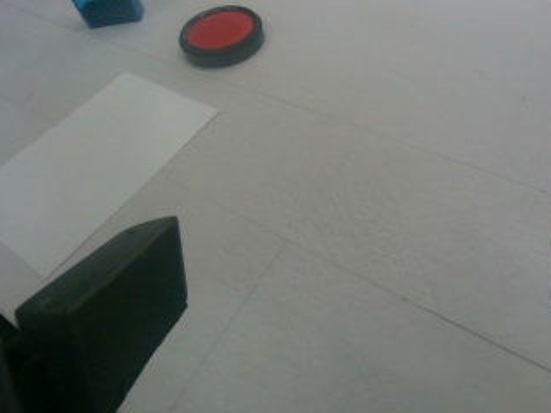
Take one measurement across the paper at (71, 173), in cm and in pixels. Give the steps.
Real size ≈ 14.4 cm
Edge pixels: (2, 240), (161, 88)
Apparent size = sqrt((161 - 2)^2 + (240 - 88)^2) = 220 px
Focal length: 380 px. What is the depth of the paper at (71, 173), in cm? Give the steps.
Depth = focal length * real size / apparent size = 380 * 14.4 / 220 = 24.9 cm
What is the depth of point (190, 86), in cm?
28.5
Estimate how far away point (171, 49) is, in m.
0.316
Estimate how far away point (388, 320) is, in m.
0.176
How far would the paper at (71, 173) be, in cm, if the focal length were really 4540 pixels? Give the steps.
Depth = focal length * real size / apparent size = 4540 * 14.4 / 220 = 297.2 cm
